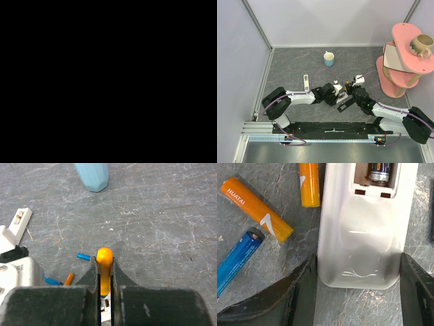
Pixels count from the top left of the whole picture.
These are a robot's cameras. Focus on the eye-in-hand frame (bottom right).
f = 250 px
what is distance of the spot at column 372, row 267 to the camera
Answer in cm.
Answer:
14.1 cm
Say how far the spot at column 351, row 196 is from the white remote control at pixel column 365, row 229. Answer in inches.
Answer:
0.8 in
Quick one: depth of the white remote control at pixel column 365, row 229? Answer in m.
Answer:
0.133 m
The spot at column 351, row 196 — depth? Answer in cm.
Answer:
12.7 cm
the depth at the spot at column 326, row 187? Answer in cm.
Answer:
13.2 cm
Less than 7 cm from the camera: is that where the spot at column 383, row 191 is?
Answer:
No
